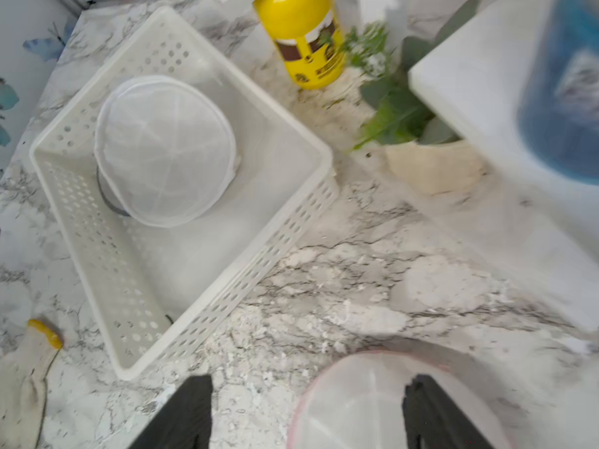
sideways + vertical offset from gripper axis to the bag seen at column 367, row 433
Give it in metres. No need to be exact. 0.04 metres to the right; 0.12 metres down.
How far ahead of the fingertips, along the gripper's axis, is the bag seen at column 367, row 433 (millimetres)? 66 millimetres.
